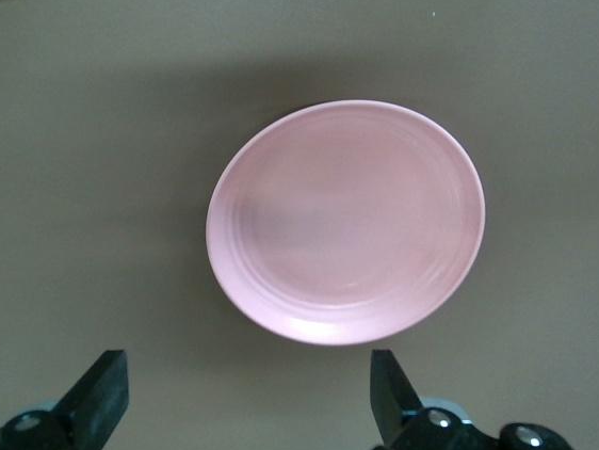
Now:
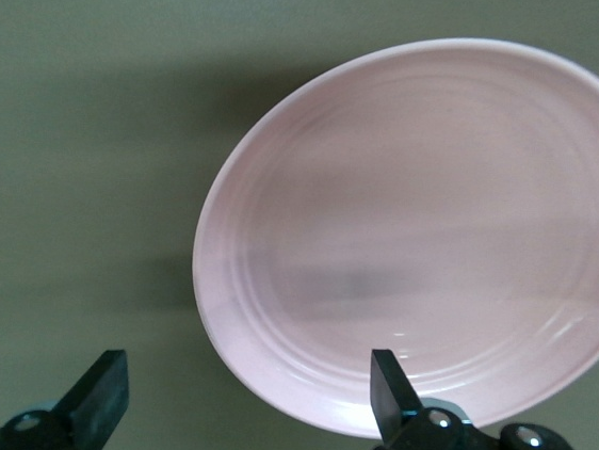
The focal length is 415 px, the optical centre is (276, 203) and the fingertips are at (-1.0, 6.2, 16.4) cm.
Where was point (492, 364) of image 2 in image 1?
[395, 297]
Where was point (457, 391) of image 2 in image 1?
[372, 315]
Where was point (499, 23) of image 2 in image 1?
[399, 89]
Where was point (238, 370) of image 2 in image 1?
[228, 289]
